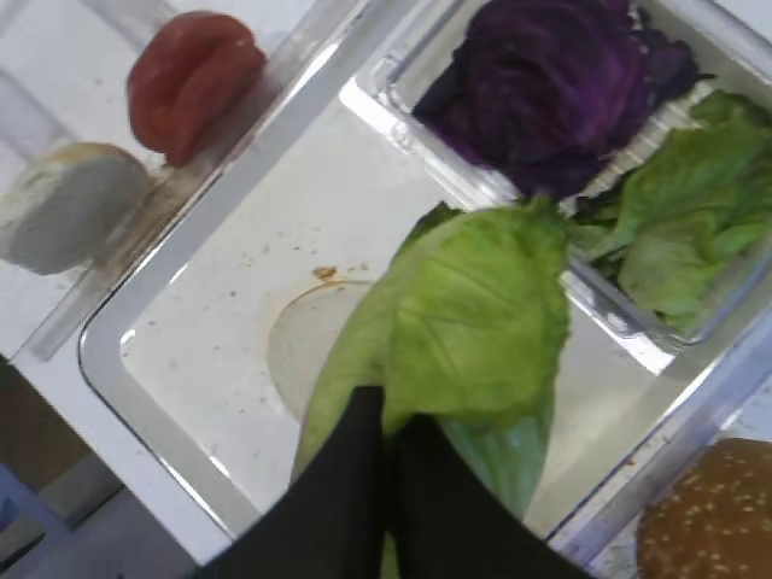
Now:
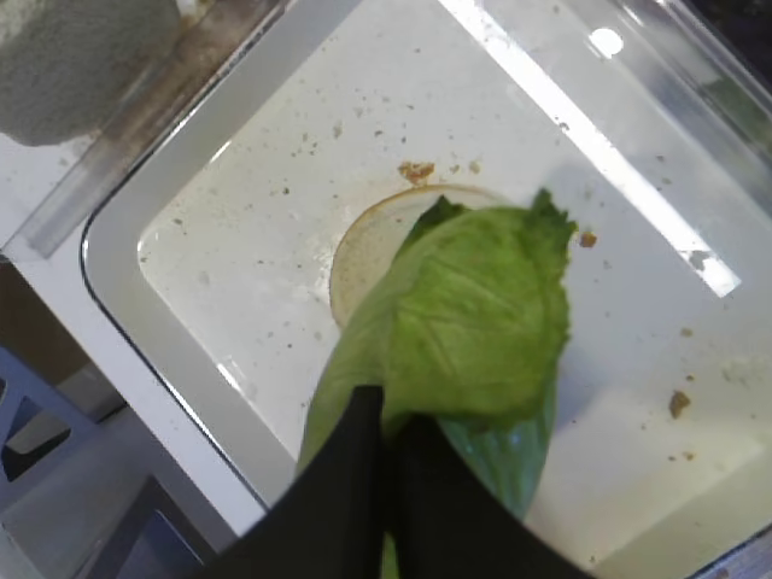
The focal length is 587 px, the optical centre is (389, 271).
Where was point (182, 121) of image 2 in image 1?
[154, 249]
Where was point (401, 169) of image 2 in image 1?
[313, 272]
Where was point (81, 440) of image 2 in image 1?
[58, 541]
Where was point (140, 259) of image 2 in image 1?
[122, 355]
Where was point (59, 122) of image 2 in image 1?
[64, 258]
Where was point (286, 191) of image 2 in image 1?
[233, 293]
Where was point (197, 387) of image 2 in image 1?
[169, 449]
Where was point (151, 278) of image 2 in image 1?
[130, 368]
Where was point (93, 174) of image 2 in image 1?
[84, 294]
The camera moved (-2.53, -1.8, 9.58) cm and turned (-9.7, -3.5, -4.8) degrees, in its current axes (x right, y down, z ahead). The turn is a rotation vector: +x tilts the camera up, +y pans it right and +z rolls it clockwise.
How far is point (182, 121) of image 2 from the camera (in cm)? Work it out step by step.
In image 1: (154, 249)
Lens distortion: small
Without the rotation = (154, 249) rotated by (9.7, 3.5, 4.8) degrees = (197, 131)
Disparity in x = 197 - 182 = 15 px
Pixels from centre = 197 - 389 = -192 px
Depth = (focal length · move right - pixels from centre · move ahead) / disparity = (587 · (-2.53) - (-192) · 9.58) / 15 = (-1485.11 - (-1839.36)) / 15 = 354.25 / 15 = 23.6 cm
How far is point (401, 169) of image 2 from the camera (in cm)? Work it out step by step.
In image 1: (313, 272)
Lens distortion: small
Without the rotation = (313, 272) rotated by (9.7, 3.5, 4.8) degrees = (353, 167)
Disparity in x = 353 - 401 = -48 px
Pixels from centre = 353 - 389 = -36 px
Depth = (focal length · move right - pixels from centre · move ahead) / disparity = (587 · (-2.53) - (-36) · 9.58) / (-48) = (-1485.11 - (-344.88)) / (-48) = -1140.23 / (-48) = 23.8 cm
